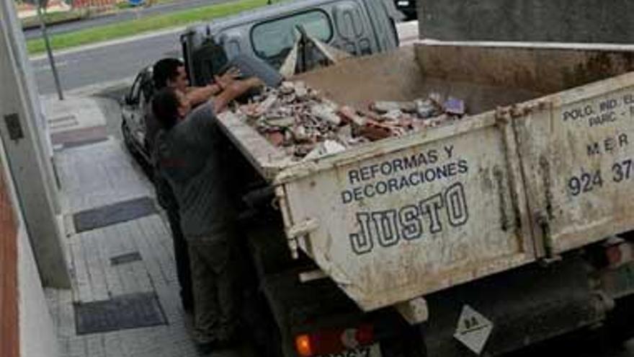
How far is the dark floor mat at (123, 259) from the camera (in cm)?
1137.5
